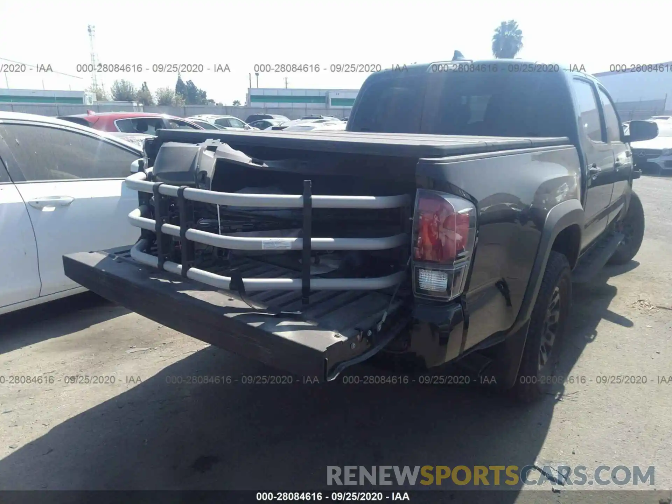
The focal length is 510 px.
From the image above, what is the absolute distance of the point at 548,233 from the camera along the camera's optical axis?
263 centimetres

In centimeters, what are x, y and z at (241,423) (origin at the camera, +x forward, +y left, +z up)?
(299, 55, -100)

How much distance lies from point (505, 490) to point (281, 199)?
5.82 ft

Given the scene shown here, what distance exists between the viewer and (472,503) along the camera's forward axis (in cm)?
240

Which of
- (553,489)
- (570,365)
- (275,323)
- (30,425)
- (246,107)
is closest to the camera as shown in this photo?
(275,323)

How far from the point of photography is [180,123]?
10.3 meters

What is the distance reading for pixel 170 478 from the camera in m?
2.53

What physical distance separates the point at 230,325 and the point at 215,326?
0.35 ft

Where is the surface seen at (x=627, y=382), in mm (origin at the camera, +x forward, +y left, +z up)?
(3500, -1995, -891)

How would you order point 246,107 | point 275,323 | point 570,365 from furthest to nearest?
1. point 246,107
2. point 570,365
3. point 275,323

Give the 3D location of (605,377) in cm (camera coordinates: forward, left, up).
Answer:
(353, -186, -87)

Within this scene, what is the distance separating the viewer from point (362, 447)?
279 cm

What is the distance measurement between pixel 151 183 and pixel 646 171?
55.2ft

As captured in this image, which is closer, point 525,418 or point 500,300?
point 500,300

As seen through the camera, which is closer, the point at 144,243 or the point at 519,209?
the point at 519,209

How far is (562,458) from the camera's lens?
8.88 ft

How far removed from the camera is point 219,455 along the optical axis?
106 inches

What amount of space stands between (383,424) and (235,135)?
1892 millimetres

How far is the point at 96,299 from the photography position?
190 inches

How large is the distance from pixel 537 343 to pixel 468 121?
180 cm

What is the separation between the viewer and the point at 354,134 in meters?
3.60

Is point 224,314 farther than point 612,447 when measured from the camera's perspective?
No

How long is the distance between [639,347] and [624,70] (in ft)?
17.4
